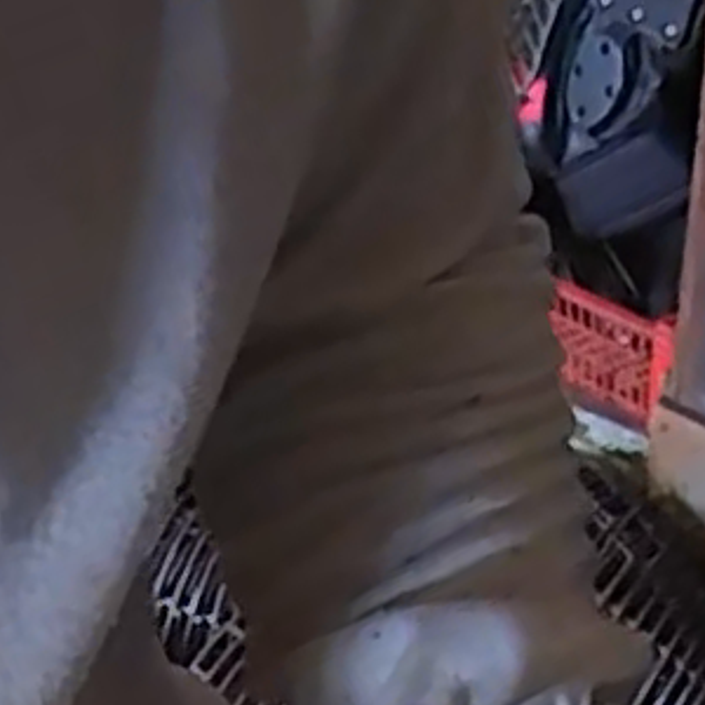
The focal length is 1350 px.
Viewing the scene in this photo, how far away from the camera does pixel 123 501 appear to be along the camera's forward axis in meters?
0.235

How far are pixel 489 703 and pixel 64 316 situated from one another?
0.122m

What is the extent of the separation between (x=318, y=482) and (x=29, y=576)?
113 mm

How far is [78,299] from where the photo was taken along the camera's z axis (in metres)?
0.216

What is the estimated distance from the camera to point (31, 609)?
23.3 cm

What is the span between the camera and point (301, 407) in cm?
33.8

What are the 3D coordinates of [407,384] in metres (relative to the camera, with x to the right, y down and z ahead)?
(0.013, 0.008, 0.322)

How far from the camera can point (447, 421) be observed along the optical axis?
31.6 cm

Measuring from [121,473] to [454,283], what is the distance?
122 millimetres

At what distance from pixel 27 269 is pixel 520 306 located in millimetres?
162

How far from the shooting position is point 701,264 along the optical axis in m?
1.159

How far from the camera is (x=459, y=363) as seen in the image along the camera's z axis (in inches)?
12.64

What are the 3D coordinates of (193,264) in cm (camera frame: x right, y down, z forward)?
(-2.5, -1.4, 22.5)

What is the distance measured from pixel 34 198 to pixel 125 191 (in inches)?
0.66

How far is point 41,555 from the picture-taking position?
0.232 metres

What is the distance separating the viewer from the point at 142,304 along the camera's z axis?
22.5cm

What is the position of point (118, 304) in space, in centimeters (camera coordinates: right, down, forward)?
(-3.7, -0.7, 22.3)
